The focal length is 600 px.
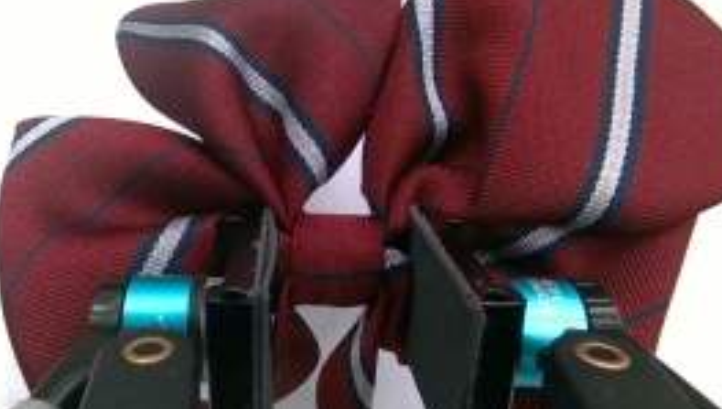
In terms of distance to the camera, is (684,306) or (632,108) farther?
(684,306)

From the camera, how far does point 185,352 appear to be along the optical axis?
6.5 centimetres

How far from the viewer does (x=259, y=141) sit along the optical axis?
9.8 centimetres

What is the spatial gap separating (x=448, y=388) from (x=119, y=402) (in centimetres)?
4.4

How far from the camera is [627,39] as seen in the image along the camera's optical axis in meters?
0.096

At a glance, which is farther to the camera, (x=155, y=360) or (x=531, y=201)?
(x=531, y=201)

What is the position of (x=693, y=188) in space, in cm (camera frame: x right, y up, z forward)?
(4.8, 0.2, 9.3)

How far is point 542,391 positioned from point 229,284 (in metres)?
0.040

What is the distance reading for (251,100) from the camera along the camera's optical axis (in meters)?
0.098

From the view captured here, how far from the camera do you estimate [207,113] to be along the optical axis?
94 millimetres

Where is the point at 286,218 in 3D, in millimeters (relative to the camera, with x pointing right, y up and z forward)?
(-12, -2, 97)

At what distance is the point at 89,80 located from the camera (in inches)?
7.66

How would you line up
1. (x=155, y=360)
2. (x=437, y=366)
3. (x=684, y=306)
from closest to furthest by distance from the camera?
(x=155, y=360) < (x=437, y=366) < (x=684, y=306)

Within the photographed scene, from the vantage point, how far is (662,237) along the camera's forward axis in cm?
9.7

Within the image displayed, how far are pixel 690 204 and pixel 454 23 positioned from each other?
44 millimetres

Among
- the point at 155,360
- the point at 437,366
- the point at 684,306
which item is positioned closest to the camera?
the point at 155,360

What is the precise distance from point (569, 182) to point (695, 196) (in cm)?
1.9

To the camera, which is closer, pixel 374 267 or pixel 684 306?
pixel 374 267

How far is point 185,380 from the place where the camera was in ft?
0.198

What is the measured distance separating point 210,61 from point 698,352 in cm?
16.2

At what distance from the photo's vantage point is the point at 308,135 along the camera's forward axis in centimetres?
9.9

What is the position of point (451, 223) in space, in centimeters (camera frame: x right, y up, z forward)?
(1.4, -0.3, 9.5)
